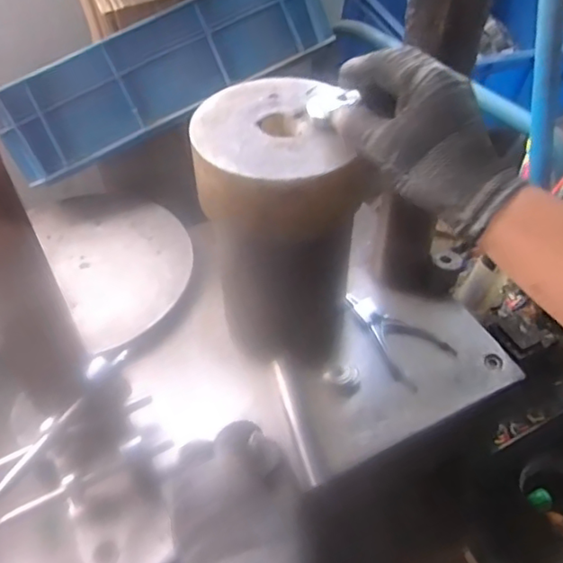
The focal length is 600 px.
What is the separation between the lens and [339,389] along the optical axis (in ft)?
1.949

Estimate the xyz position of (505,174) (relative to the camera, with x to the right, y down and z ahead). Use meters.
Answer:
(0.149, -0.071, 0.395)

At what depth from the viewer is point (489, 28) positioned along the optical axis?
1030 mm

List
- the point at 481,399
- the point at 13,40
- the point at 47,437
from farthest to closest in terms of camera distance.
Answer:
the point at 13,40, the point at 481,399, the point at 47,437

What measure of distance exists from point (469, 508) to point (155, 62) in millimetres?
711

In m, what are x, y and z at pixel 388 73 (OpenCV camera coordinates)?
(0.076, -0.148, 0.423)

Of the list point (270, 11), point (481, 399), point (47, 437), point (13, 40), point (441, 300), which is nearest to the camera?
point (47, 437)

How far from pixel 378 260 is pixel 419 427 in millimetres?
210

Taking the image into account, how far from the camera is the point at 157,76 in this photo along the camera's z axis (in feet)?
2.321

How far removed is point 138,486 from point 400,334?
0.300m

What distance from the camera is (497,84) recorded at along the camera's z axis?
83.3cm

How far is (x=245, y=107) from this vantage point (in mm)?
500

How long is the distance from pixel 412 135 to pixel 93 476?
0.369 meters

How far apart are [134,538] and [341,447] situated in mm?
196

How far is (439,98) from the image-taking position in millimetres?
402

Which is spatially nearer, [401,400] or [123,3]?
[401,400]

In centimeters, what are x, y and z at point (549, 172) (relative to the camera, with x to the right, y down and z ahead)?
(30.5, -12.5, 67.9)

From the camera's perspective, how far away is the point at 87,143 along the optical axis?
70.4 centimetres

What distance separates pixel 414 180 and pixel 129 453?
321mm

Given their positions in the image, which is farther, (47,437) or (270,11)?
(270,11)

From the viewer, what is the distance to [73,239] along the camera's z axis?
0.715 metres

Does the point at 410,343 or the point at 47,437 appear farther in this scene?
the point at 410,343

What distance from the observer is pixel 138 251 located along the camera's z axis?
701 mm
